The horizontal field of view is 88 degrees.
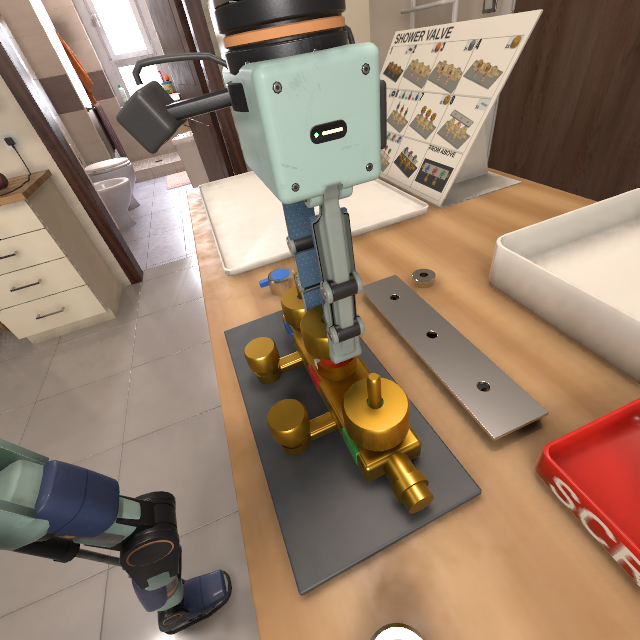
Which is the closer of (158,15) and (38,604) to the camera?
(38,604)

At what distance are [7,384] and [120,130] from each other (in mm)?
4345

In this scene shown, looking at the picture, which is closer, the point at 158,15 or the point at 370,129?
the point at 370,129

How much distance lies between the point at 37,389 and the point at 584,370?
218.4 cm

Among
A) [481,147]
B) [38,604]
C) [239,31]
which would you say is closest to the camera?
[239,31]

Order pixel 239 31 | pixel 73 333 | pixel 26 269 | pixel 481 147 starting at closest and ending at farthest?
pixel 239 31
pixel 481 147
pixel 26 269
pixel 73 333

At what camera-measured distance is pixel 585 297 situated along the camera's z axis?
1.052 ft

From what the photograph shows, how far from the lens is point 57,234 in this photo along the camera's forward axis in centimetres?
170.6

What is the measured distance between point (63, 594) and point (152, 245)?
244.3cm

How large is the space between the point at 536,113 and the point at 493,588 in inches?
77.11

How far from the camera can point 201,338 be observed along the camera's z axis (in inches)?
70.35

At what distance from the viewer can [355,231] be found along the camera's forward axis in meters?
0.59

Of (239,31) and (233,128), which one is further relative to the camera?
(233,128)

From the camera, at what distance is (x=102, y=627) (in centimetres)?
90.8

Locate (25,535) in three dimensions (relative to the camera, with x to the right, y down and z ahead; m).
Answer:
(-0.399, 0.292, 0.447)

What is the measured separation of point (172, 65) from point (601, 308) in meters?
3.01

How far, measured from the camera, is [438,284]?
45.9 cm

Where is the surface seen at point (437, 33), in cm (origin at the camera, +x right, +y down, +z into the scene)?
(24.1, -58.8, 67.7)

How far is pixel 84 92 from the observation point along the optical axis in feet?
11.78

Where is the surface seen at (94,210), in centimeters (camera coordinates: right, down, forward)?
(-137.8, -66.9, 201.7)

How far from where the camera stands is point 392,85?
79.5 cm

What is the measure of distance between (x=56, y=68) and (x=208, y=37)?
2571mm

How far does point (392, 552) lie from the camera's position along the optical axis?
235mm
